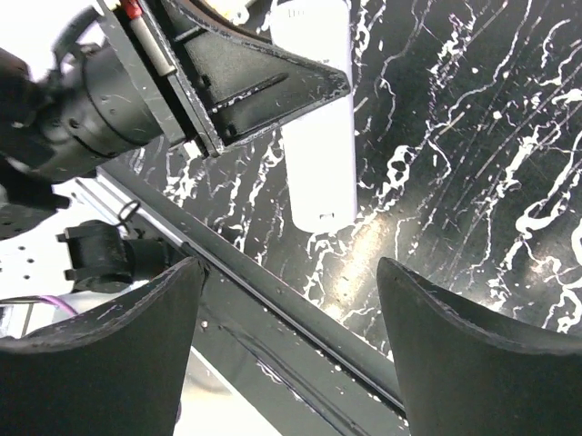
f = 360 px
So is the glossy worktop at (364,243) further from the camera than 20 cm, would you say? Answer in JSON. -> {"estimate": true}
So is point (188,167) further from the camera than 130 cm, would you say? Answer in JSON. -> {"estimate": false}
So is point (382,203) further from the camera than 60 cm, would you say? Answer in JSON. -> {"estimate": false}
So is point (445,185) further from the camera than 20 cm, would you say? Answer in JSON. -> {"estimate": true}
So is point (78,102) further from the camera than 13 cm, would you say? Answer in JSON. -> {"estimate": true}
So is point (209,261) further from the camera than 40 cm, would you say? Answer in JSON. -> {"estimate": true}
